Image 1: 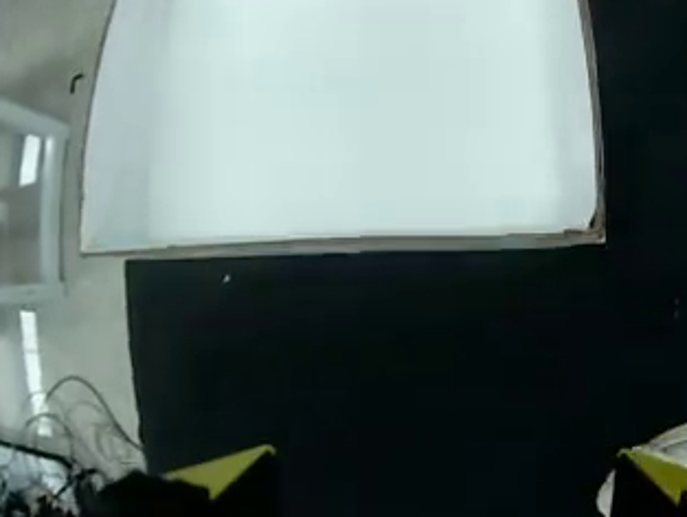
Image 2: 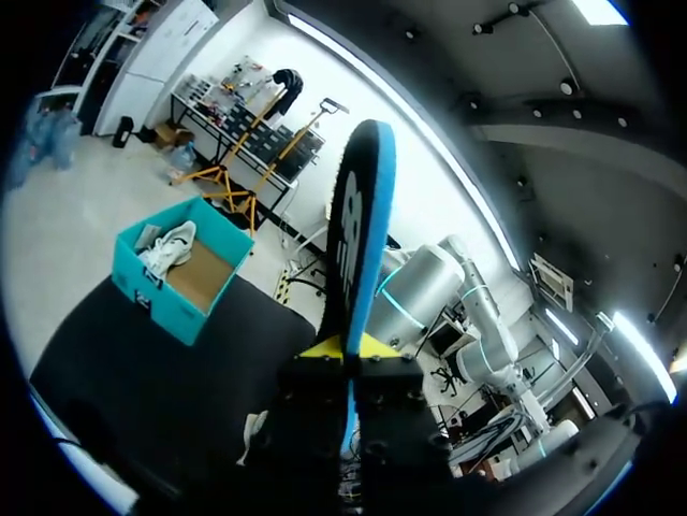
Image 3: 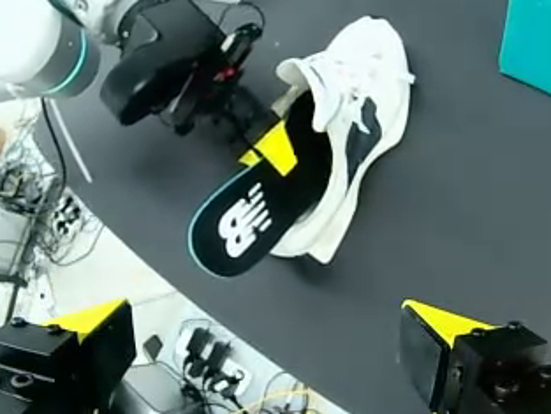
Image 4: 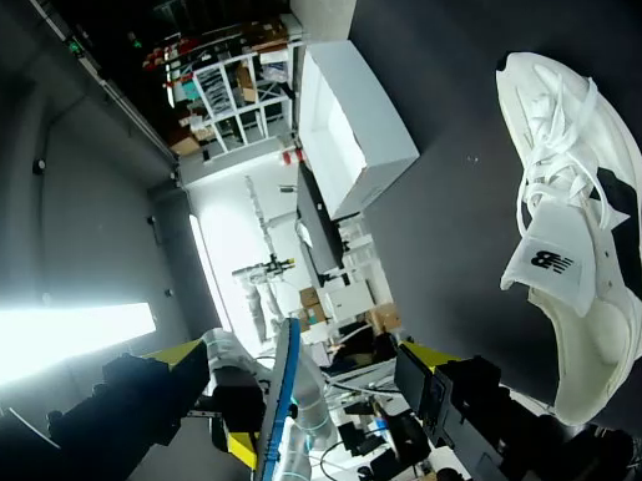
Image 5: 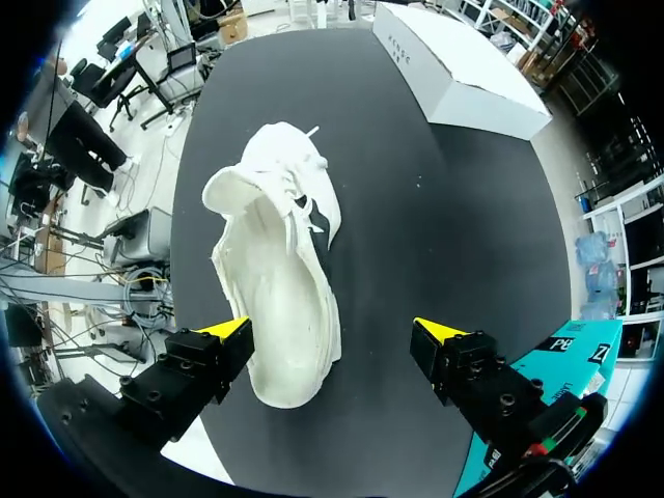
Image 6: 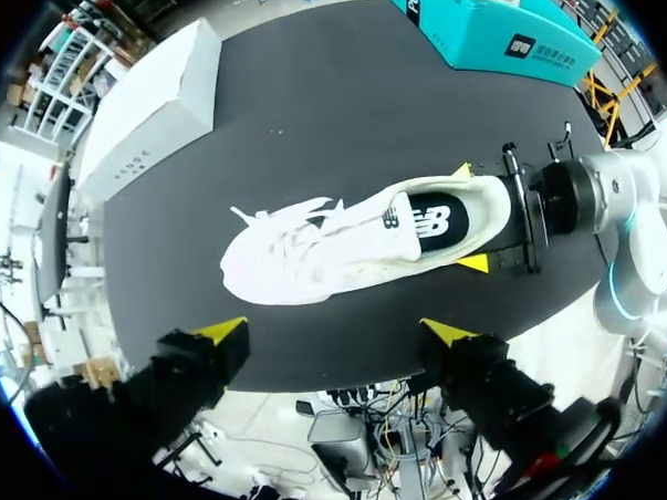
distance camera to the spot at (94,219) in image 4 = 99.3 inches.
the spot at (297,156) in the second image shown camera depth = 103.5 inches.
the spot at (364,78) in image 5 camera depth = 12.3 inches.
